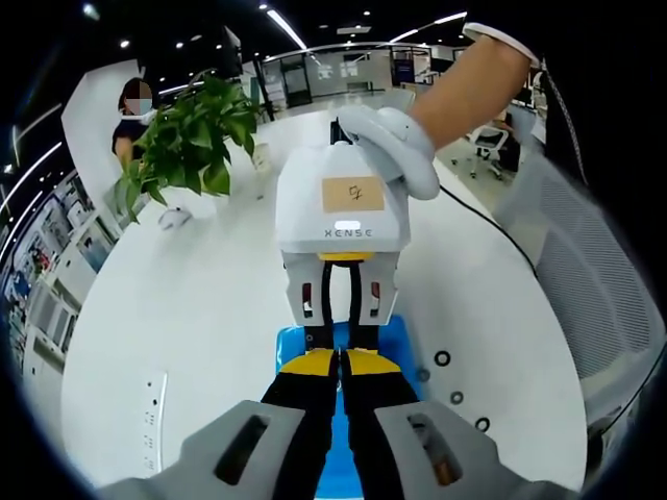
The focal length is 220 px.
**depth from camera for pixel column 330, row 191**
Roughly 0.091 metres from the viewpoint.

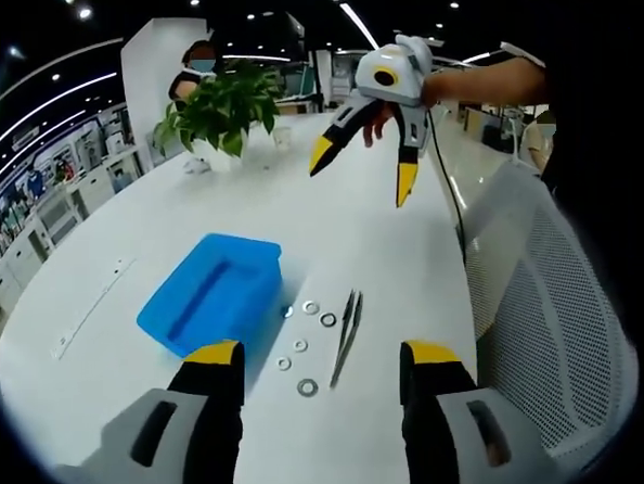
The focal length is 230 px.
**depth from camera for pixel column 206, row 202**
Roughly 0.496 metres from the viewpoint.

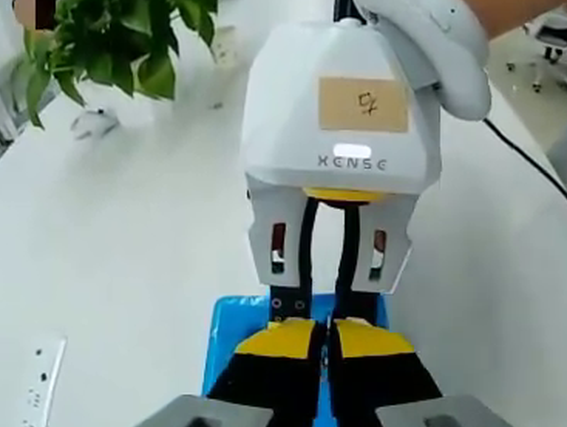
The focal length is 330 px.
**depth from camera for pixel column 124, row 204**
Roughly 0.413 metres from the viewpoint.

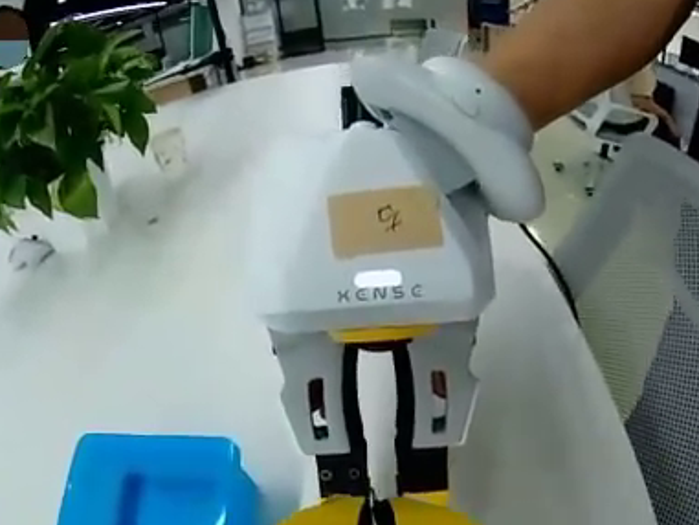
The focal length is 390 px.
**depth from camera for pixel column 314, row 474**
Roughly 0.215 metres from the viewpoint.

